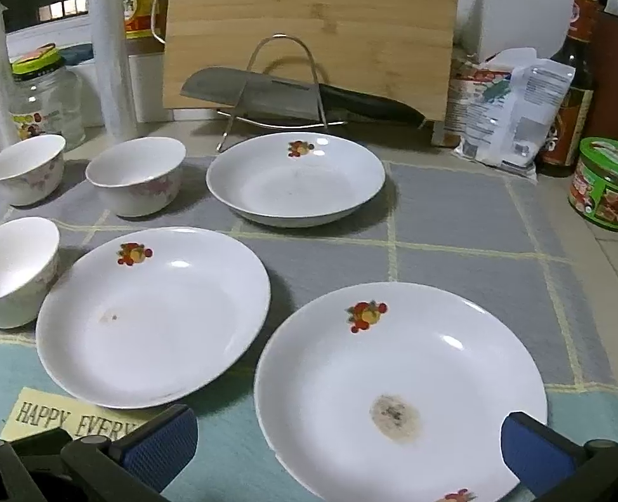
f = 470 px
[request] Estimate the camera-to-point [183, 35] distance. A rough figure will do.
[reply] 54 centimeters
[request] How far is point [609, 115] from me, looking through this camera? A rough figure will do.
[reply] 49 centimeters
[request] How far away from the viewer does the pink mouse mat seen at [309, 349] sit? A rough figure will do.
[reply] not visible
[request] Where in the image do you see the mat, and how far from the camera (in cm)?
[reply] [462, 223], 46 centimeters
